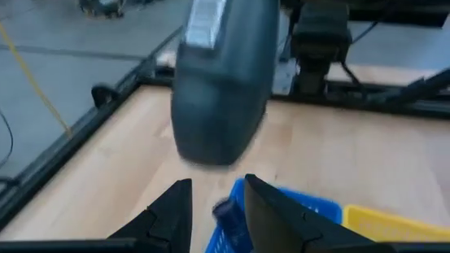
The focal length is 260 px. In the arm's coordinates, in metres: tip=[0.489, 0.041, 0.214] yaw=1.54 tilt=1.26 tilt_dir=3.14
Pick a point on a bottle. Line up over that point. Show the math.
Bottle: pixel (219, 79)
Where the gripper would land: below the picture
Offset right in the picture: about 0.004 m
Offset up in the picture: about 0.021 m
Picture right, in the arm's axes = (cos(yaw), sin(yaw)) = (cos(1.54), sin(1.54)) = (0.031, 1.000)
Picture up, in the arm's axes = (-sin(yaw), cos(yaw)) = (-1.000, 0.031)
Move = offset right * picture right + offset up * picture up = 0.004 * (0.031, 1.000) + 0.021 * (-1.000, 0.031) = (-0.021, 0.005) m
New position = tip + move = (0.489, 0.041) + (-0.021, 0.005) = (0.468, 0.046) m
Length of the move = sqrt((-0.021)^2 + 0.005^2) = 0.022 m
Lined up before the move (within 0.02 m)? 0.022 >= 0.02, so no
